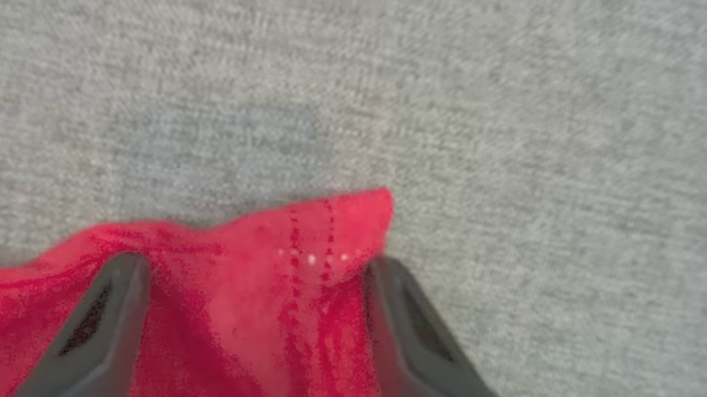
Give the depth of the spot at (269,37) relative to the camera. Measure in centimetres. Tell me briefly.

From the lens, the spot at (269,37) is about 9.6 cm away.

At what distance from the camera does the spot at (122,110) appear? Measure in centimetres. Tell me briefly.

The spot at (122,110) appears at a camera distance of 9.3 cm.

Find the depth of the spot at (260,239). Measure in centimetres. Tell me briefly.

The spot at (260,239) sits 9.7 cm from the camera.

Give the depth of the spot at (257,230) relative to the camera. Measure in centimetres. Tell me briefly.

The camera is separated from the spot at (257,230) by 9.7 cm.

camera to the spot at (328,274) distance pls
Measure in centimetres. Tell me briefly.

The camera sees the spot at (328,274) at a depth of 10.0 cm.

